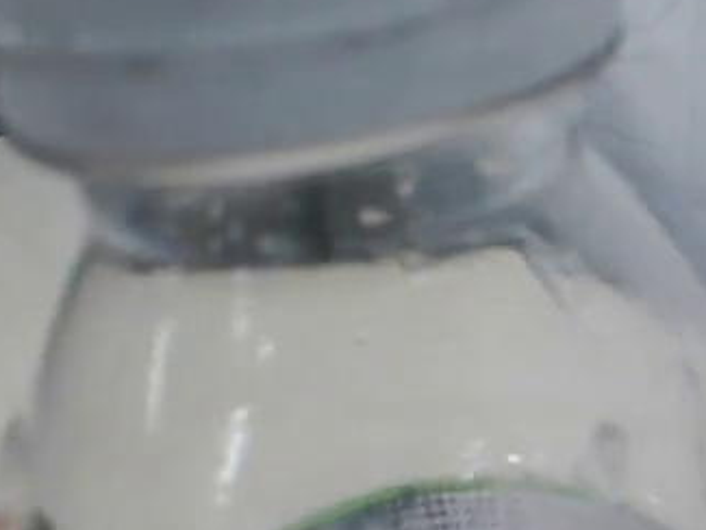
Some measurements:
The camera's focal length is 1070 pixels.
the surface at (81, 220) depth (from camera)	24.5 inches
the surface at (696, 194) depth (from camera)	20.0 inches
measured depth of the surface at (22, 194)	26.8 inches
dist the surface at (57, 261) to the surface at (641, 70)	12.3 inches
the surface at (57, 261) depth estimate	22.8 inches
depth at the surface at (641, 70)	20.0 inches
the surface at (648, 116) depth value	20.4 inches
